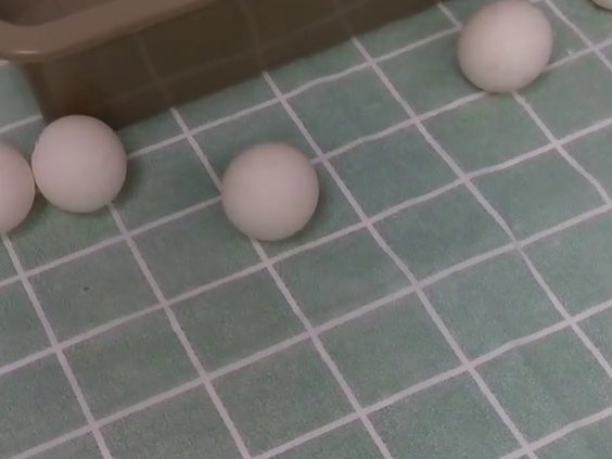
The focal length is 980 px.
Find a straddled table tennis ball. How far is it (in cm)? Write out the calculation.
Position in the image: (505, 38)
Edge pixels: (474, 15), (537, 78)
Size in the image = √((537 − 474)² + (78 − 15)²) = 89 px
Real size ≈ 3.9 cm
Depth = focal length × real size / size in the image = 980 × 3.9 / 89 = 42.9 cm
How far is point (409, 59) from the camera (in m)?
0.464
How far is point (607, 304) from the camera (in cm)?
39.7
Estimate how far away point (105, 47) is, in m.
0.380
